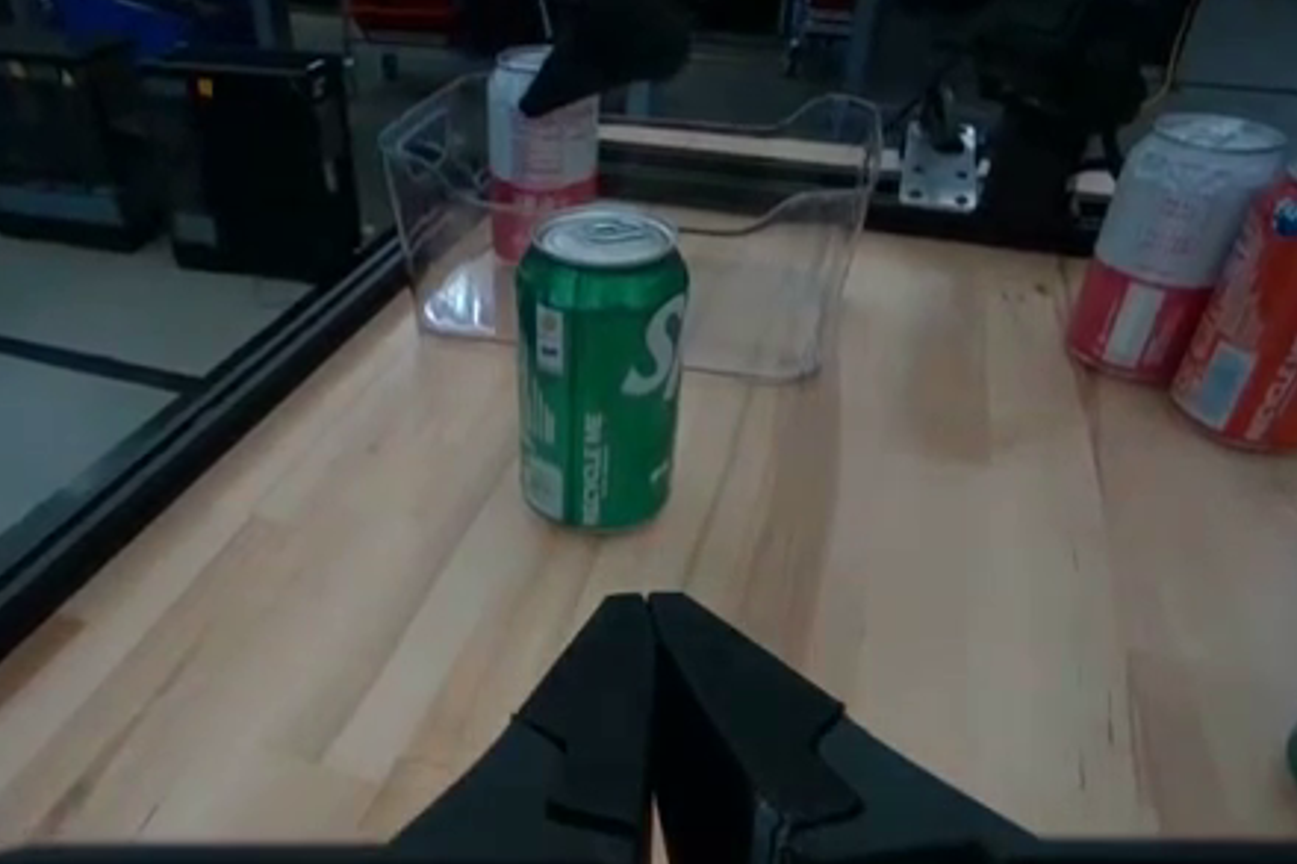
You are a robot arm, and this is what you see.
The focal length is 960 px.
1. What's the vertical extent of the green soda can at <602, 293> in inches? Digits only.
4.9
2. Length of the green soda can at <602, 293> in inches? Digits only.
5.0
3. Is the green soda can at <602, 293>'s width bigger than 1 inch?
yes
